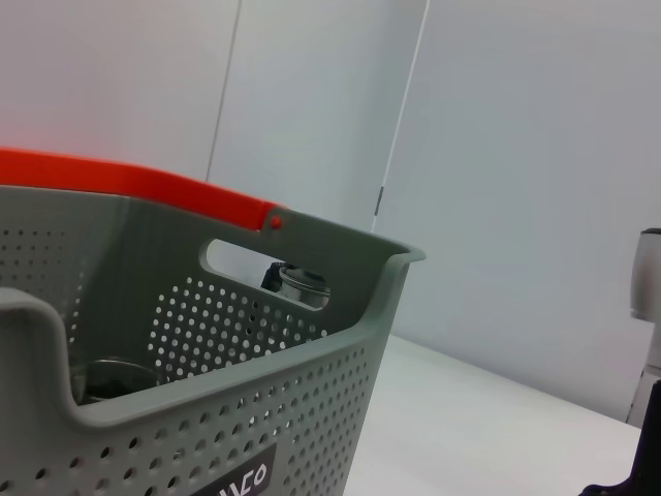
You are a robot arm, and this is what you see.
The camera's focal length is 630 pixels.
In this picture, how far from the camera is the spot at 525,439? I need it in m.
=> Roughly 0.644m.
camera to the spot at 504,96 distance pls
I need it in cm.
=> Roughly 85.6cm.
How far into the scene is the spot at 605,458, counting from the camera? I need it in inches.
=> The depth is 25.4in.
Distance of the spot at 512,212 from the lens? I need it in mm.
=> The depth is 861mm.
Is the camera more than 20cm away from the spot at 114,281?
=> Yes.
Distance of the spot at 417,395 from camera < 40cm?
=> No.
